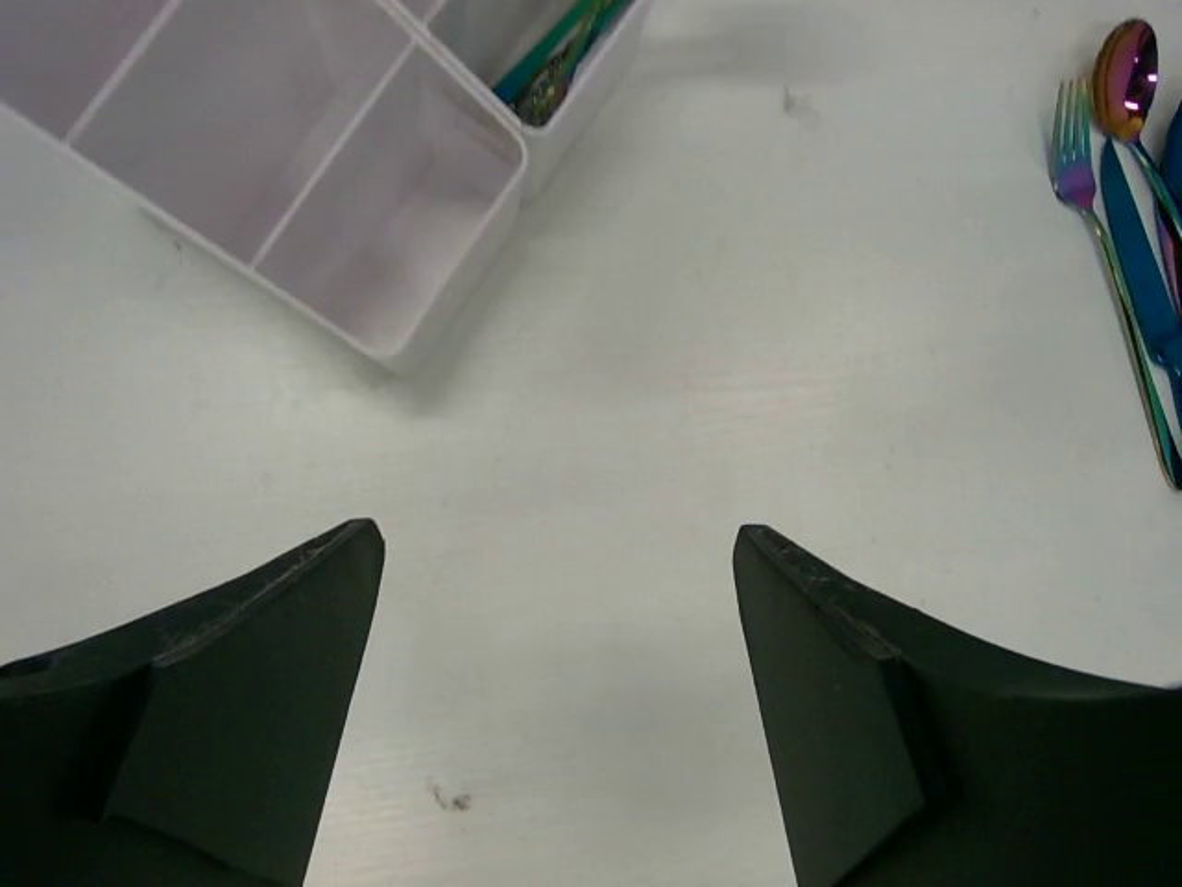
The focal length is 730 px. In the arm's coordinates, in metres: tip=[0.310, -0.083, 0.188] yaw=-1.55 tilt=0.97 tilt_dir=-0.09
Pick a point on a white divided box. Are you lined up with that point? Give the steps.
White divided box: pixel (403, 202)
Spot straight below the gripper: (510, 522)
Error right in the image ≈ -0.048 m
Error up in the image ≈ 0.136 m
Image right, in the arm's axes = (cos(yaw), sin(yaw)) = (cos(-1.55), sin(-1.55)) = (0.021, -1.000)
Image up, in the arm's axes = (-sin(yaw), cos(yaw)) = (1.000, 0.021)
Move = error right × image right + error up × image up = -0.048 × (0.021, -1.000) + 0.136 × (1.000, 0.021) = (0.135, 0.051) m
Target = tip + move = (0.310, -0.083) + (0.135, 0.051) = (0.445, -0.032) m
Distance to move = √(0.135² + 0.051²) = 0.144 m
Lined up (within 0.02 m)? 0.144 ≥ 0.02, so no
